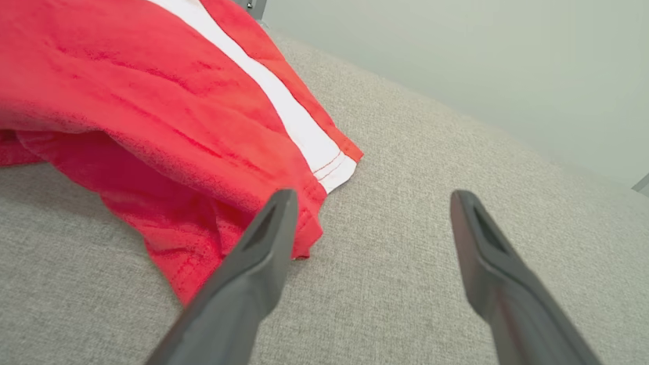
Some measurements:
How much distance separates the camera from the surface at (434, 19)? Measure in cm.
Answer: 65.8
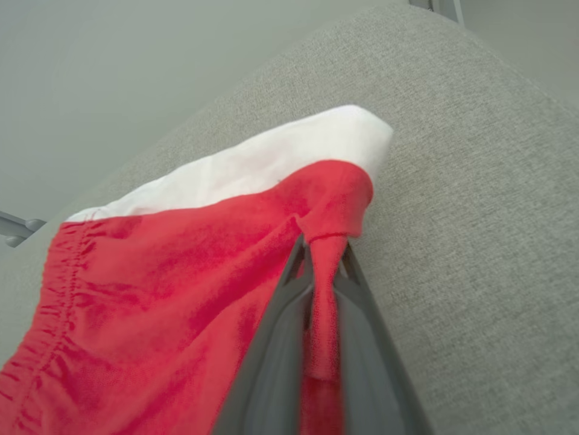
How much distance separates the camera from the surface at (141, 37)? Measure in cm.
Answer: 43.6
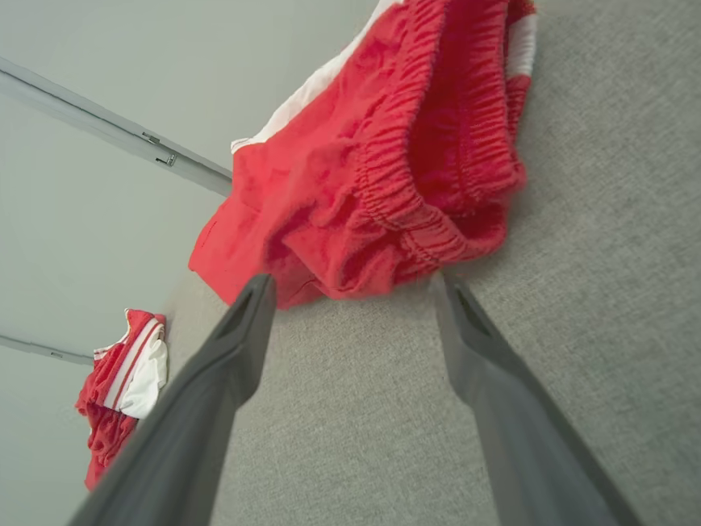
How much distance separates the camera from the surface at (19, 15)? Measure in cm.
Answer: 56.5
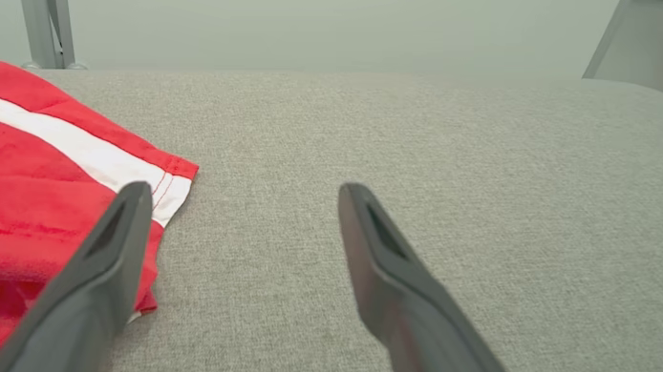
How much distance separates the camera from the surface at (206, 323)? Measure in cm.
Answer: 19.9
